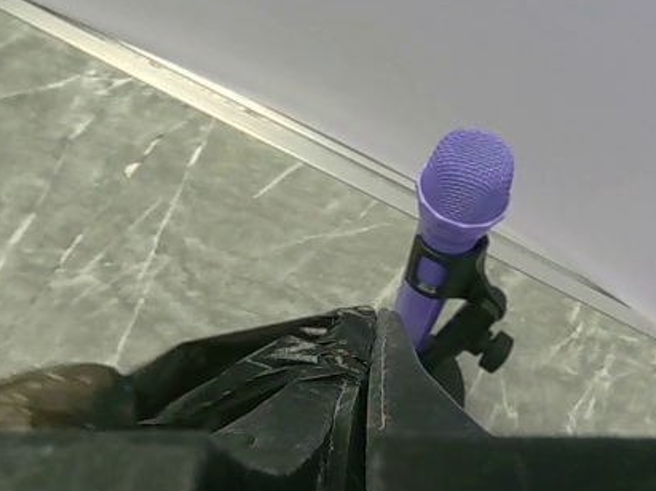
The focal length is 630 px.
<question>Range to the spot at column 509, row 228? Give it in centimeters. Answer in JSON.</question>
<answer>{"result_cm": 63.3}</answer>
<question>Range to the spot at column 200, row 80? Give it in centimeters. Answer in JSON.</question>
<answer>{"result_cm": 63.7}</answer>
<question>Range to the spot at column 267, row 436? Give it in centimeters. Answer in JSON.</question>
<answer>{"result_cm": 7.6}</answer>
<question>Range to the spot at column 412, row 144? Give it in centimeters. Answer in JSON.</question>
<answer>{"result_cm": 60.4}</answer>
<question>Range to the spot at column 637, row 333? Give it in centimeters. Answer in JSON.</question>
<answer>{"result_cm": 61.3}</answer>
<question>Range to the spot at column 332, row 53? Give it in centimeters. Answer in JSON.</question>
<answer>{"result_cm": 55.6}</answer>
